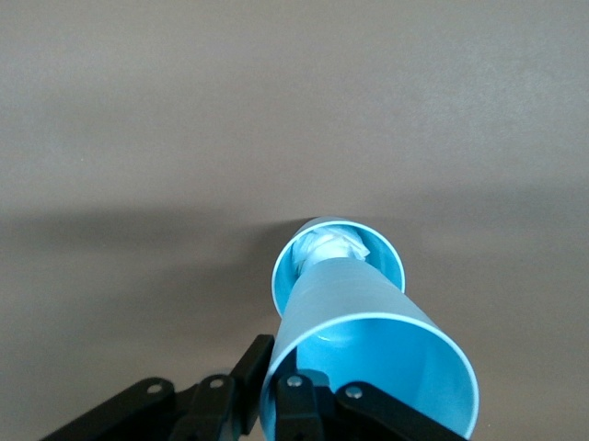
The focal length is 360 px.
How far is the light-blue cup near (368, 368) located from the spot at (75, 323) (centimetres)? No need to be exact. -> About 25 cm.
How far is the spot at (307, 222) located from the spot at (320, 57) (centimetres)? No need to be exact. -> About 12 cm.
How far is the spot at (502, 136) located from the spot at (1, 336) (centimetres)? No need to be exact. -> About 43 cm.
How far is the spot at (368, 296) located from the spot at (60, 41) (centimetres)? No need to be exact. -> About 28 cm.
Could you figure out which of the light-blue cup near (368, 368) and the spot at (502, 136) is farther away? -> The spot at (502, 136).
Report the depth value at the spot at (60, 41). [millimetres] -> About 255 mm.
